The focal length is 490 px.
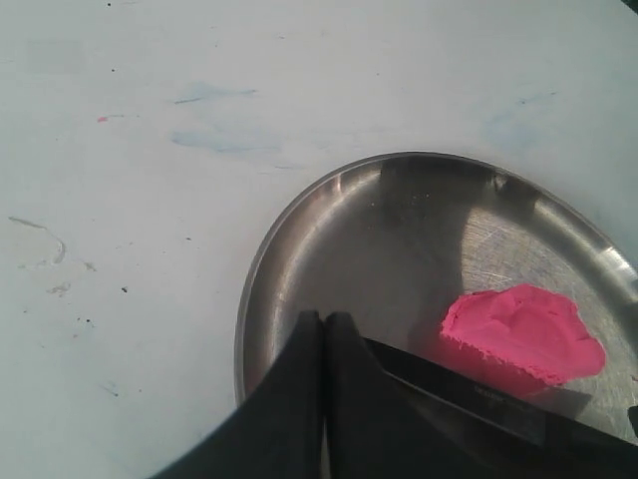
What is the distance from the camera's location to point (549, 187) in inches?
13.95

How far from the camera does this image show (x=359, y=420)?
7.3 centimetres

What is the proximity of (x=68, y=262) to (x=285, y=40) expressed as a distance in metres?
0.23

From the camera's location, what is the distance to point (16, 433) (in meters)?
0.19

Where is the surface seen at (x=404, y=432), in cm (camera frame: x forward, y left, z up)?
(7.0, -1.2, -3.0)

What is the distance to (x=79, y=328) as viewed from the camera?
0.22m

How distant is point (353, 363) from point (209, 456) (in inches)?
1.33

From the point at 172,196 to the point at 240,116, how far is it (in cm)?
7.8

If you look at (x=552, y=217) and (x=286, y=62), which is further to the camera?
(x=286, y=62)

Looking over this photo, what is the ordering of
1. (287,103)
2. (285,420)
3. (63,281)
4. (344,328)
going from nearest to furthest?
(285,420), (344,328), (63,281), (287,103)

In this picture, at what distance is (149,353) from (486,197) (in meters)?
0.22

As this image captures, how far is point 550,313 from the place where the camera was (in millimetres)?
246

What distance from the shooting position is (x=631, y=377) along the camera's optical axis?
27.4cm

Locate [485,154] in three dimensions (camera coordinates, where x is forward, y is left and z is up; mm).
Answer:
(358, -122, 46)

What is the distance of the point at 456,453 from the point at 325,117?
0.29 metres

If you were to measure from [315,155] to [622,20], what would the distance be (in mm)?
454

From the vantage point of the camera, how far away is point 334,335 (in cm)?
10.1

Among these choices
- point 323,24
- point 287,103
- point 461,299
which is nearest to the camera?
point 461,299

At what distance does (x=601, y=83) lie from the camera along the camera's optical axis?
18.09 inches

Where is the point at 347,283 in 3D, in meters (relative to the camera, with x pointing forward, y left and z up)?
(0.261, -0.016, -0.036)

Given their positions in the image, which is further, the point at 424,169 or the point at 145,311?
the point at 424,169

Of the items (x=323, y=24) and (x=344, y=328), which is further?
(x=323, y=24)

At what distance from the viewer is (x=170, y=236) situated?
0.26 m
